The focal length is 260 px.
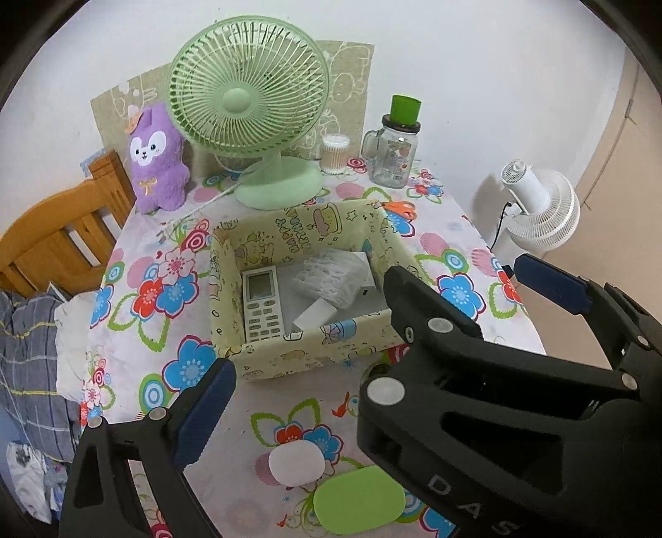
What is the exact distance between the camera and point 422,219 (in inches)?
17.09

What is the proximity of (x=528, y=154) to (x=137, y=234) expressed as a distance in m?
1.150

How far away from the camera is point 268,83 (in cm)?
21.2

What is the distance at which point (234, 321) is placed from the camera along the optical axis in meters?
0.234

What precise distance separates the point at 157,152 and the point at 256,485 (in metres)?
0.537

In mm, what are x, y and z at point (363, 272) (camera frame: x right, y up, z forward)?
(35, 20, 295)

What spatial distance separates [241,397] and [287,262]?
0.180 meters

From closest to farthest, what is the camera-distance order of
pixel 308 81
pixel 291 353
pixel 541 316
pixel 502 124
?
1. pixel 291 353
2. pixel 308 81
3. pixel 502 124
4. pixel 541 316

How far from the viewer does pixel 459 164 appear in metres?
0.626

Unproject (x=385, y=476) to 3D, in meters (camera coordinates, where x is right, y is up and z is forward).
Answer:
(0.053, -0.193, 0.207)

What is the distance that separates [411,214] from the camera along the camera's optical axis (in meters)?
0.440

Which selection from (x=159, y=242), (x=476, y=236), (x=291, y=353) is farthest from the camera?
(x=476, y=236)

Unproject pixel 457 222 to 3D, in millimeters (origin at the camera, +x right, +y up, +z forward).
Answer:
(240, 129, 440)

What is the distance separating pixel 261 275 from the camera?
311mm

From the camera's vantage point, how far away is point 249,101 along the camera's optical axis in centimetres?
22.6

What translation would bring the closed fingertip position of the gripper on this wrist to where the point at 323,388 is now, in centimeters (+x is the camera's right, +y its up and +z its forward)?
(-1.1, -7.4, 13.5)

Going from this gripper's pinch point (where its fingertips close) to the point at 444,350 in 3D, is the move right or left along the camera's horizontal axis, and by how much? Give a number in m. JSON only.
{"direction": "right", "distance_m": 0.027}

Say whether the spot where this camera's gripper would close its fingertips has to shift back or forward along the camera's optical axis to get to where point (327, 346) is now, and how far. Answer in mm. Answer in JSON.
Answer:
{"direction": "forward", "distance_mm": 81}

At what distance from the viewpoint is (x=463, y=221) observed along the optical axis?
0.444 m

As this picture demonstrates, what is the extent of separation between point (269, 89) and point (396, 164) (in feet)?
0.936

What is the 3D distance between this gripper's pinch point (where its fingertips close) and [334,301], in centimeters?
14.4

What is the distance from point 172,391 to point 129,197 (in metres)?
0.481

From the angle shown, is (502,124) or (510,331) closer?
(510,331)

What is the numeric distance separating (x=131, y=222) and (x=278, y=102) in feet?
1.351

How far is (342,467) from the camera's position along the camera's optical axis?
0.713 feet

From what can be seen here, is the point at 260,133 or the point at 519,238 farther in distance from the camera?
the point at 519,238

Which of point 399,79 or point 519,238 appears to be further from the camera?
point 519,238
